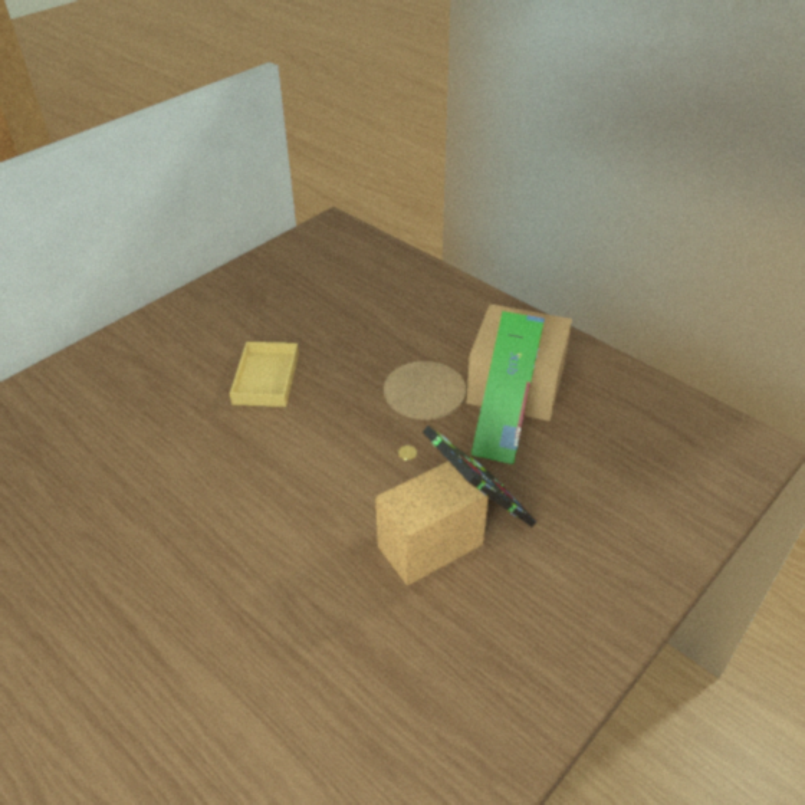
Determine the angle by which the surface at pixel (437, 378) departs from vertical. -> 90 deg.
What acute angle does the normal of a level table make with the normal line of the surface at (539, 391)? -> 90 deg.
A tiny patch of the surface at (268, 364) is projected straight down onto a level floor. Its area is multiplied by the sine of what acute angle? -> 90 deg.
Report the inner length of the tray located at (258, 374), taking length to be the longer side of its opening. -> 0.091 m.
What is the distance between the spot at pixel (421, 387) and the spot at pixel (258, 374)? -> 0.202 m.
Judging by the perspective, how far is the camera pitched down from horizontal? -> 44 deg.
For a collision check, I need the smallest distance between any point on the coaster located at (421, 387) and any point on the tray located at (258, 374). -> 0.113 m.
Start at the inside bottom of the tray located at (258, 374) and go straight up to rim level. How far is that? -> 0.015 m.
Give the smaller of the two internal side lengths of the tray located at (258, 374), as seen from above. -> 0.060 m.
